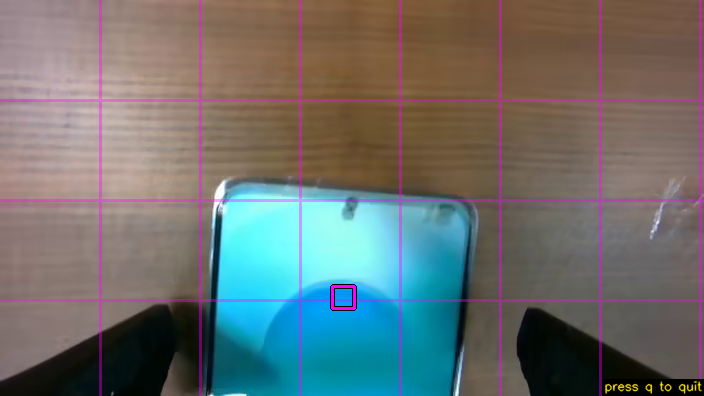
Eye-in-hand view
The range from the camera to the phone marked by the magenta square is 10 cm.
